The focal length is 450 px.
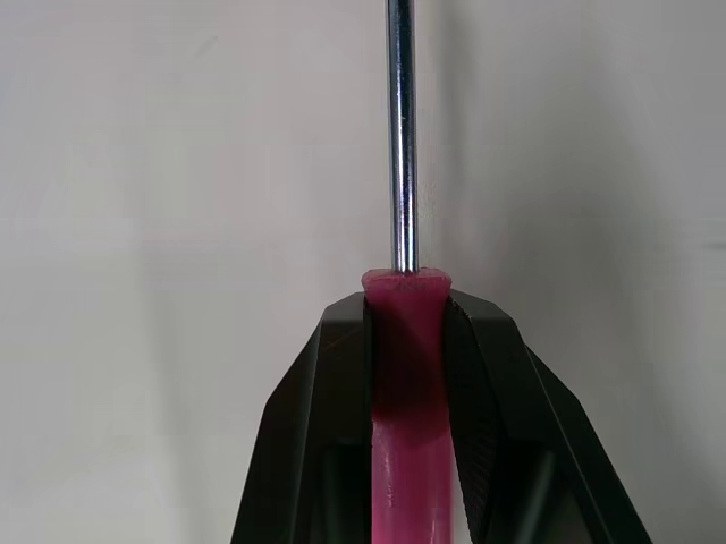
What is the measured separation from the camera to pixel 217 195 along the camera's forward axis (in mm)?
148

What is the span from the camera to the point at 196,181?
5.88 inches

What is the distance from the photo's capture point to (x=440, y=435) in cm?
9.2

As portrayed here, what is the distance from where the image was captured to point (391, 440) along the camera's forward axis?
0.092 meters

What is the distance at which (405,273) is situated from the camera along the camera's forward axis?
90 millimetres

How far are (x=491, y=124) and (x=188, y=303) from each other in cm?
11.1

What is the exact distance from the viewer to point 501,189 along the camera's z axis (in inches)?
5.57

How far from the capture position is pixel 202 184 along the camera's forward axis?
0.149 metres

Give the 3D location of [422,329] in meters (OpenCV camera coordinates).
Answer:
(0.011, 0.011, 0.087)

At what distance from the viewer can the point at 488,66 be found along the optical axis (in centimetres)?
13.9

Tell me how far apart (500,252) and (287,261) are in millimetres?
67

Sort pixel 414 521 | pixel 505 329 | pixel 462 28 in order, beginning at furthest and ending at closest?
pixel 462 28 > pixel 414 521 > pixel 505 329

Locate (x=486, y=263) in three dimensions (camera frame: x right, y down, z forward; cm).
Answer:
(3.8, -0.2, 14.0)

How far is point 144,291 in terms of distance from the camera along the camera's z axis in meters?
0.146

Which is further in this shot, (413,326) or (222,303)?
(222,303)

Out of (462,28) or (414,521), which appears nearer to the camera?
(414,521)

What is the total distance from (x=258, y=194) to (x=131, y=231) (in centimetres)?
4.5

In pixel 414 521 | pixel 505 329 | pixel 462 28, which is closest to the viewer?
pixel 505 329

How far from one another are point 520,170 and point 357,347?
9.7 centimetres

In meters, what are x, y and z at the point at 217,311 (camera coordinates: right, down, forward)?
(-0.047, 0.013, 0.143)

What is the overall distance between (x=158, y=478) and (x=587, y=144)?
16.8cm
